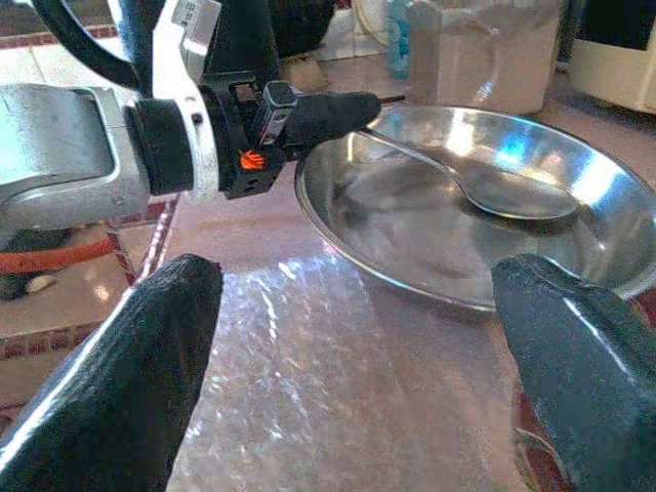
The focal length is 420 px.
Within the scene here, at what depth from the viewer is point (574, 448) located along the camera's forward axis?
70mm

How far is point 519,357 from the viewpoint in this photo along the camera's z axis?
0.088 m

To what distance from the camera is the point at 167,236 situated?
28.6 centimetres

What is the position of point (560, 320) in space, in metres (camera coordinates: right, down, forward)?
(0.043, 0.015, 0.073)

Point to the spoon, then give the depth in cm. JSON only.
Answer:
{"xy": [492, 185], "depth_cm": 25.9}

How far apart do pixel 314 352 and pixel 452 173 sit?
15.7cm

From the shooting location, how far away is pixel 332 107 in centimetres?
23.3

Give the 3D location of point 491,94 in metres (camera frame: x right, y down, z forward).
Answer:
(0.150, -0.130, 0.366)

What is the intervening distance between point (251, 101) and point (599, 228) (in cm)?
19.3

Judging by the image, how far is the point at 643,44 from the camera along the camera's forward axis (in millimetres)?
322

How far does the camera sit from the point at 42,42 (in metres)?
0.709

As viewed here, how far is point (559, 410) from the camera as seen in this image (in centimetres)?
7.4

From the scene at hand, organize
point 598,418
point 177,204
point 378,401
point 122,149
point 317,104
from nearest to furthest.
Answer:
point 598,418, point 378,401, point 122,149, point 317,104, point 177,204

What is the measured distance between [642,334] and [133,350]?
7.9 centimetres

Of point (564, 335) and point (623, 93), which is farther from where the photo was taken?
point (623, 93)

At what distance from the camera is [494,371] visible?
162mm

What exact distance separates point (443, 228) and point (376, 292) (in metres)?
0.063

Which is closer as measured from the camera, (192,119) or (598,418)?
(598,418)
